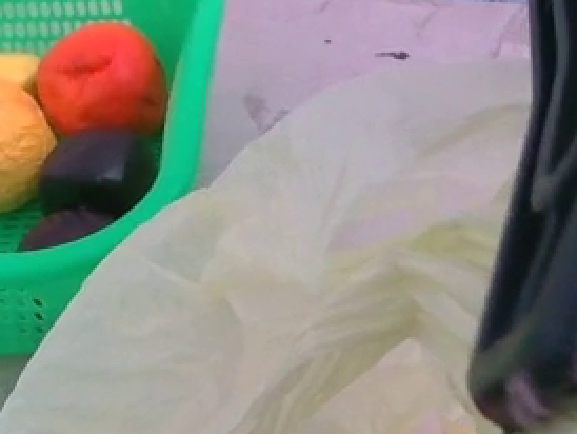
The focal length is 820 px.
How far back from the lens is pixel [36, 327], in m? 0.371 meters
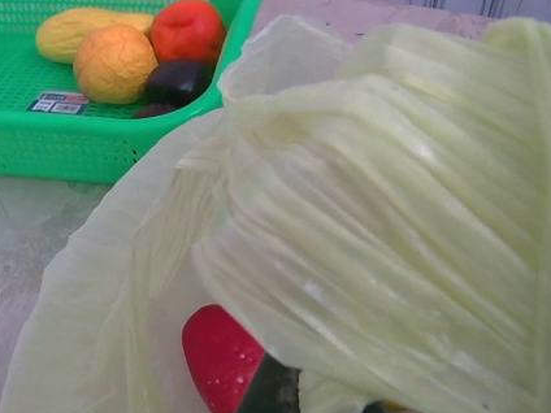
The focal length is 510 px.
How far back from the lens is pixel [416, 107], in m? 0.086 meters
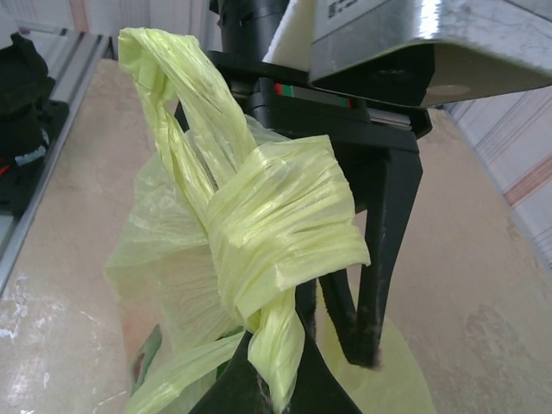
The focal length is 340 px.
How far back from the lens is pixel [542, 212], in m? 0.569 meters
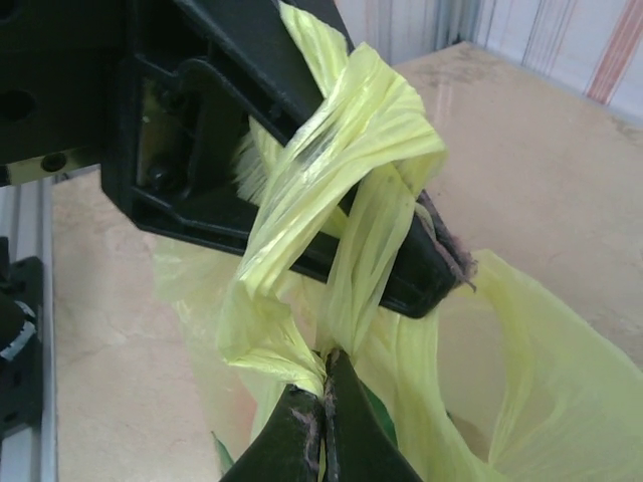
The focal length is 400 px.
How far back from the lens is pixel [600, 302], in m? 0.341 meters
